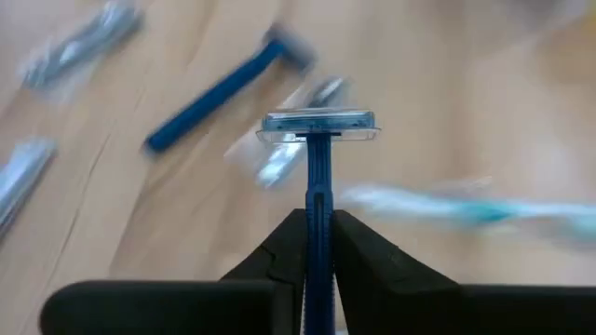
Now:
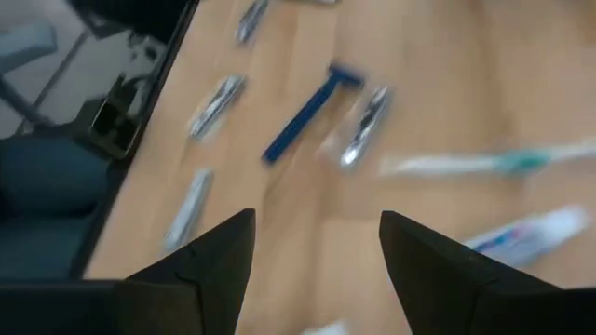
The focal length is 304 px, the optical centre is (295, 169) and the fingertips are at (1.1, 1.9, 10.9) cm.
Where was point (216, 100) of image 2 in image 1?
[83, 37]
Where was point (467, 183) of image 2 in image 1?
[421, 231]
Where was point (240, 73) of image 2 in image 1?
[133, 4]
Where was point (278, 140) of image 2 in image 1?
[175, 121]
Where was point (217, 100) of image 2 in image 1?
[85, 38]
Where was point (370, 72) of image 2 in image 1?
[317, 56]
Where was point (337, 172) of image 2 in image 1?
[254, 185]
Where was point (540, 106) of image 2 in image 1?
[507, 150]
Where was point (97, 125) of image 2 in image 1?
out of view
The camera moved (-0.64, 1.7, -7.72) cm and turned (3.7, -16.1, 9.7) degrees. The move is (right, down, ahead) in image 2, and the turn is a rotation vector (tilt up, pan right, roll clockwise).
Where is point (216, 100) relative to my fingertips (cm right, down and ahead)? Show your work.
In image 1: (83, 37)
Lens distortion: small
Without the rotation = (83, 37) rotated by (-3.7, 16.1, -9.7) degrees = (180, 101)
Shift in x = 180 - 216 = -36 px
Pixels from centre = 180 - 295 = -115 px
Depth = (focal length * move right - pixels from centre * move ahead) / shift = (304 * (-0.64) - (-115) * (-7.72)) / (-36) = (-194.56 - 887.8) / (-36) = -1082.36 / (-36) = 30.1 cm
Right of the camera = (x - centre x) * depth / focal length = (216 - 295) * 30.1 / 304 = -7.8 cm
Down from the camera = (y - centre y) * depth / focal length = (100 - 169) * 30.1 / 304 = -6.8 cm
From the fingertips = (right, down, depth) - fingertips = (-7.8, -6.8, 30.1) - (1.1, 1.9, 10.9) = (-8.9, -8.7, 19.2) cm
Would closing now pinch that exact spot? no
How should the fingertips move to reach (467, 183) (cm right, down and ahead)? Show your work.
In image 1: (421, 231)
Lens distortion: small
Without the rotation = (421, 231) rotated by (-3.7, 16.1, -9.7) degrees = (554, 231)
Shift in x = 554 - 467 = 87 px
Pixels from centre = 554 - 295 = 259 px
Depth = (focal length * move right - pixels from centre * move ahead) / shift = (304 * (-0.64) - 259 * (-7.72)) / 87 = (-194.56 - (-1999.48)) / 87 = 1804.92 / 87 = 20.7 cm
Right of the camera: about 11.9 cm
Down from the camera: about 1.0 cm
From the fingertips = (right, down, depth) - fingertips = (11.9, 1.0, 20.7) - (1.1, 1.9, 10.9) = (10.8, -0.9, 9.8) cm
Would closing now pinch that exact spot? no
